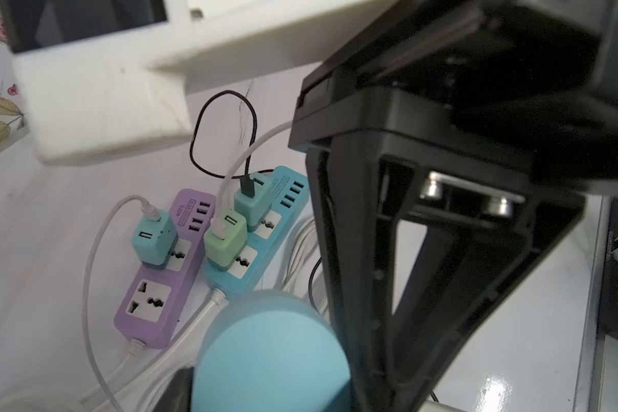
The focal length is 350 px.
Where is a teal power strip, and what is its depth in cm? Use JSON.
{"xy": [235, 279], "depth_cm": 34.4}
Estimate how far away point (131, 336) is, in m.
0.320
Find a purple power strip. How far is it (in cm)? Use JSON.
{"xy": [146, 318], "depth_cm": 32.1}
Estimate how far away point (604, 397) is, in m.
0.315
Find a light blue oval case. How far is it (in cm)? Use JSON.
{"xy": [269, 408], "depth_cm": 7.5}
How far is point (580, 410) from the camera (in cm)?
30.8
